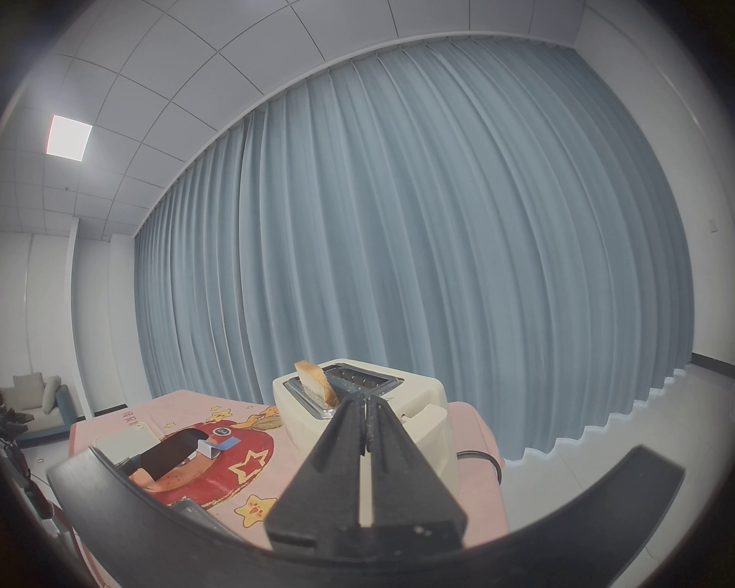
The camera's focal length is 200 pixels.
### Is the spot at <313, 152> in front of the spot at <220, 157>, as seen from the camera?
Yes.

### Is the spot at <197, 217> in front of the spot at <533, 213>, as seen from the camera?
No.

### Is the spot at <520, 195> in front of the spot at <325, 417>, as seen from the camera?
No.

### Find the distance between the spot at <370, 326> and the camera.
Approx. 88.2 centimeters.

### How far would I have to move to get from the spot at <220, 157> to the spot at <313, 152> in a straight line?
Approx. 117.0 centimeters.

### Please determine how far apart the spot at <520, 195> and the spot at <533, 213> are.
Approx. 9.5 centimeters.

